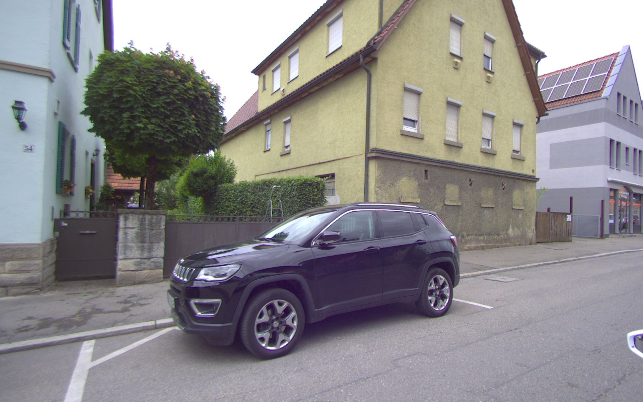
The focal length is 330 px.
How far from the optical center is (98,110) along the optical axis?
6.87 m

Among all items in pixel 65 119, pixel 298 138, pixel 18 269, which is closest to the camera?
pixel 18 269

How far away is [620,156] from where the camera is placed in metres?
21.3

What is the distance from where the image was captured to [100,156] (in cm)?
1283

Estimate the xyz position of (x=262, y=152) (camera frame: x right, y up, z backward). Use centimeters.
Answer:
(-310, 249, -1669)

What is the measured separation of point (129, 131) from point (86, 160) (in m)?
5.58

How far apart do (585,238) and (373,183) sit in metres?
14.4

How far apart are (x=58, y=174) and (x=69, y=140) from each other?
1.39 metres

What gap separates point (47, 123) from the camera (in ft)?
20.1

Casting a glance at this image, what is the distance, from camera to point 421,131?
10.9m

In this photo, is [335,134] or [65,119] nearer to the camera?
[65,119]

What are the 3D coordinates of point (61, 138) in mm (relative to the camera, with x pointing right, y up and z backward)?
(-5991, 1434, -7526)

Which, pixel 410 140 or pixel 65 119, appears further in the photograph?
pixel 410 140

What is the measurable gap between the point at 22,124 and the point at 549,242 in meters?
18.0

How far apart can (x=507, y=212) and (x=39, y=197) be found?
15034mm

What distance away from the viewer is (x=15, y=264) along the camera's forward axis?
5.49m

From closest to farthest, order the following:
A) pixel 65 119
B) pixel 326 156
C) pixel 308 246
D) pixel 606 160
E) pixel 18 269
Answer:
1. pixel 308 246
2. pixel 18 269
3. pixel 65 119
4. pixel 326 156
5. pixel 606 160

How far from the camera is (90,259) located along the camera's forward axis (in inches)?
268

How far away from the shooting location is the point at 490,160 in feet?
43.2

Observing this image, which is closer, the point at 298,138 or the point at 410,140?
the point at 410,140

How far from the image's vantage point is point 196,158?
47.7 feet

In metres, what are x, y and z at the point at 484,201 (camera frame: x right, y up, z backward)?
(6.26, 0.06, -12.83)

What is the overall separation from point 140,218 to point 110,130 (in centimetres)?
209
